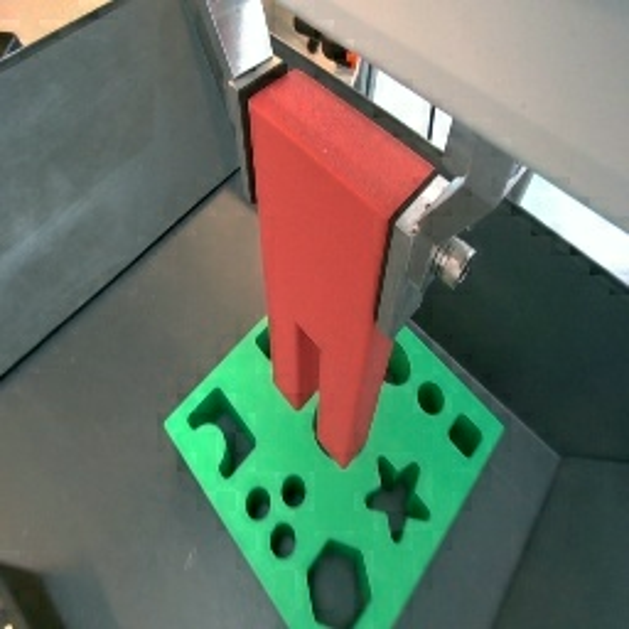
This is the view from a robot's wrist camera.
<question>Distance, point (173,38) to point (305,158)? In cm, please. Return JSON.</question>
<answer>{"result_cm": 49.9}</answer>
<question>Tell me which of point (586,568) and point (305,158) sits nearer to the lens. Return JSON.</question>
<answer>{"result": "point (305,158)"}</answer>
<question>Less than 80 centimeters from the camera: is that where point (173,38) is? Return JSON.</question>
<answer>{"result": true}</answer>
<question>Is point (165,581) set back farther from the camera than point (357,409)? Return JSON.</question>
<answer>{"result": true}</answer>
<question>What's the distance from my viewpoint to point (507,384)? In cm, please. Return JSON.</question>
<answer>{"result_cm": 41.0}</answer>
<question>What distance is point (261,52) from the camera at? In cm, please. Return JSON.</question>
<answer>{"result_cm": 13.2}</answer>
<question>Judging from the image, how far is point (261,52) from point (507,384)? In cm, please. Return JSON.</question>
<answer>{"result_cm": 38.3}</answer>
